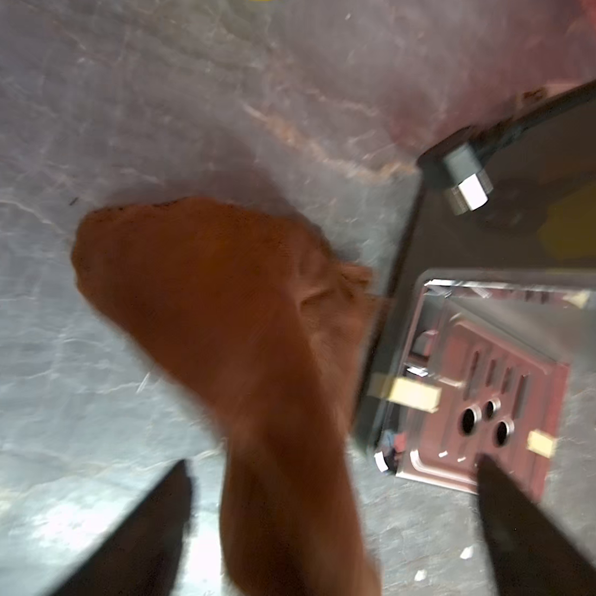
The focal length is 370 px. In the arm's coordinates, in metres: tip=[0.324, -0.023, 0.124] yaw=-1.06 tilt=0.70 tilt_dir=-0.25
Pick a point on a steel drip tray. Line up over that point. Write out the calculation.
Steel drip tray: pixel (481, 424)
Spot straight below the gripper: (225, 373)
Offset right in the image ≈ 0.156 m
Offset up in the image ≈ -0.043 m
Image right, in the arm's axes = (cos(yaw), sin(yaw)) = (cos(-1.06), sin(-1.06)) = (0.489, -0.872)
Image up, in the arm's axes = (-sin(yaw), cos(yaw)) = (0.872, 0.489)
Move = offset right · image right + offset up · image up = 0.156 · (0.489, -0.872) + (-0.043) · (0.872, 0.489) = (0.039, -0.157) m
Target = tip + move = (0.324, -0.023) + (0.039, -0.157) = (0.363, -0.180) m
Length of the move = √(0.039² + (-0.157)²) = 0.162 m
Lined up to begin with (within 0.02 m)? 0.162 ≥ 0.02, so no
